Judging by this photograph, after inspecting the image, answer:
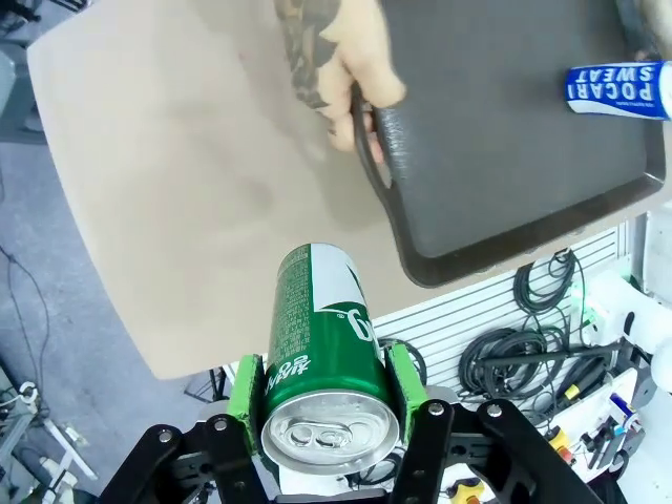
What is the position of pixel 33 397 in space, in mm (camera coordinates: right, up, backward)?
(-1652, -774, -1500)

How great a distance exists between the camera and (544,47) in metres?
0.300

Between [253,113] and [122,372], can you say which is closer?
[253,113]

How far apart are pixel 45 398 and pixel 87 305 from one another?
777mm

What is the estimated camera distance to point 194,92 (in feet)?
1.460

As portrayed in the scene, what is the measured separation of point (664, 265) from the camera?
782 millimetres

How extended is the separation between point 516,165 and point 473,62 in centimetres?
10.9

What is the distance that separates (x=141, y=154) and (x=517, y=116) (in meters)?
0.462

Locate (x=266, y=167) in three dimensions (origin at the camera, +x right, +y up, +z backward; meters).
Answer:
(-0.092, 0.118, -0.493)

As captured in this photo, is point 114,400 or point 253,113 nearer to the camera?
point 253,113

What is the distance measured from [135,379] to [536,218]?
1.797m

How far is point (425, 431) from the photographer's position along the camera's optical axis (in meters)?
0.096

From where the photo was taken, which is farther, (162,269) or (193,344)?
(193,344)

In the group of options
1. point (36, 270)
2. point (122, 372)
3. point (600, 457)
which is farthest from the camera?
point (122, 372)

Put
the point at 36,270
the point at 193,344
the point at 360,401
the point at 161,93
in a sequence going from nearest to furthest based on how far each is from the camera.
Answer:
the point at 360,401 → the point at 161,93 → the point at 193,344 → the point at 36,270

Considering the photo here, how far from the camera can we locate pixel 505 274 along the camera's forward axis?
77.0 cm

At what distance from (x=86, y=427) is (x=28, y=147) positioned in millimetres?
1496

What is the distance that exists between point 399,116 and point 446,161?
61 mm

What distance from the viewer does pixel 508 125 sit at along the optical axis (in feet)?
1.059

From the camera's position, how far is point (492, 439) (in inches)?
3.77

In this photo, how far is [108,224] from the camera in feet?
1.595

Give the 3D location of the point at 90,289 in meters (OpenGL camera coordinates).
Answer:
(-1.051, -0.143, -1.402)

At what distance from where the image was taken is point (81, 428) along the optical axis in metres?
1.649
